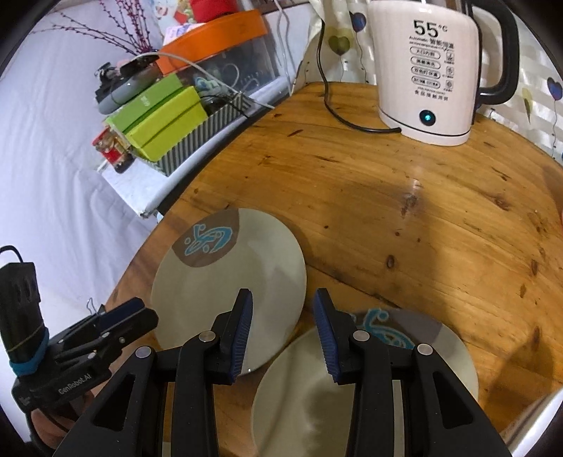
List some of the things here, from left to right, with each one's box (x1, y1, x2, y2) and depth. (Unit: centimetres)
1. green box: [106, 74, 183, 134]; 27.9 cm
2. green box: [126, 86, 208, 162]; 30.9 cm
3. beige ceramic plate: [151, 208, 306, 373]; 18.6 cm
4. striped box: [156, 95, 251, 176]; 32.1 cm
5. beige ceramic plate: [252, 310, 478, 457]; 10.7 cm

